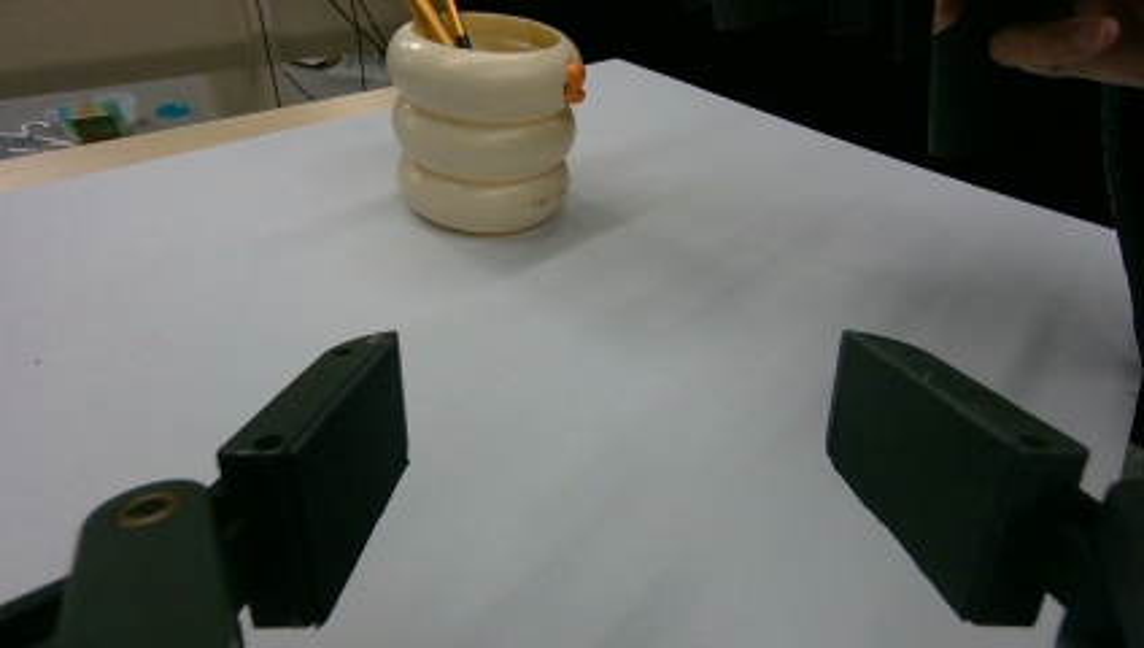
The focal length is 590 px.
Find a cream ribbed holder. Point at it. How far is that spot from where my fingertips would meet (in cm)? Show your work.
Where the fingertips would meet: pixel (621, 363), depth ~ 11.4 cm
Cream ribbed holder: pixel (481, 112), depth ~ 28.4 cm
Forward = object depth - fingertip depth = 28.4 - 11.4 = 17.0 cm
Right of the fingertips ~ -5.3 cm
Down from the fingertips ~ -11.1 cm
Straight-line distance = sqrt(forward**2 + right**2 + down**2) = sqrt(17.0**2 + (-5.3)**2 + (-11.1)**2) = 21.0 cm
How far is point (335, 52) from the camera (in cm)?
145.2
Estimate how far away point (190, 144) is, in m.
0.422
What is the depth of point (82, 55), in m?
1.206
